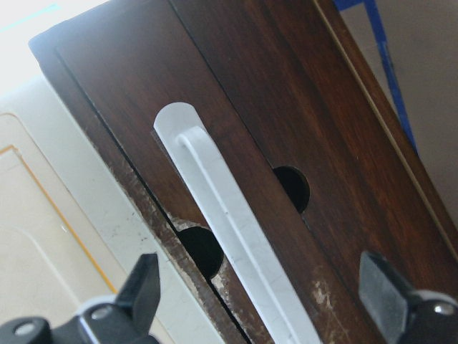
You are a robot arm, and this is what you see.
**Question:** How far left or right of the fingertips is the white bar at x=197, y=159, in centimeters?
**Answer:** left by 3.3 cm

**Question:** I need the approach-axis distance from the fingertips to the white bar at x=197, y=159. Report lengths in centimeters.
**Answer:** 3.9 cm

